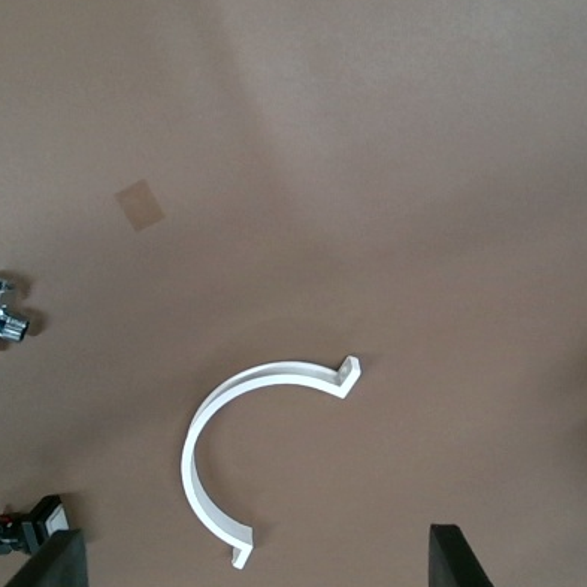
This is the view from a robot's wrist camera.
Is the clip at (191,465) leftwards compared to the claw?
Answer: Yes
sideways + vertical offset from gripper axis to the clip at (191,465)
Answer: Left: 73 millimeters, down: 79 millimeters
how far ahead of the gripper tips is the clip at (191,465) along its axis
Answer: Around 285 millimeters
